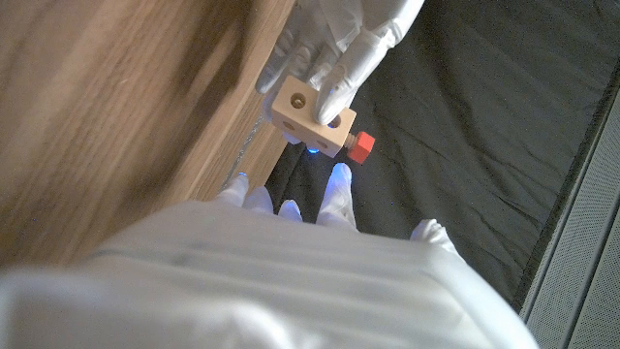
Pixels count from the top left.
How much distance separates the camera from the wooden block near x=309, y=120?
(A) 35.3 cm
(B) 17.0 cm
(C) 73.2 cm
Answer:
(B)
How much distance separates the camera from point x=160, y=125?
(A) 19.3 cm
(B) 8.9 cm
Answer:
(A)
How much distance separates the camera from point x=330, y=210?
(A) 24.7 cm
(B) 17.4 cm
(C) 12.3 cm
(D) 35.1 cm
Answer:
(C)
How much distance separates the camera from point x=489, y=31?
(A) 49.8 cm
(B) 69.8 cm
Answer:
(B)
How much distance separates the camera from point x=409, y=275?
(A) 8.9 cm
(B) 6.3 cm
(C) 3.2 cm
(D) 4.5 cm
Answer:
(B)
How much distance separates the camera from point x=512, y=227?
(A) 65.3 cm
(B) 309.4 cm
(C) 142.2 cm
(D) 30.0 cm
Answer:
(A)
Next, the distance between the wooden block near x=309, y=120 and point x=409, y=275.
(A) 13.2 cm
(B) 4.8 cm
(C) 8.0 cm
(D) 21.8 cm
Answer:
(A)
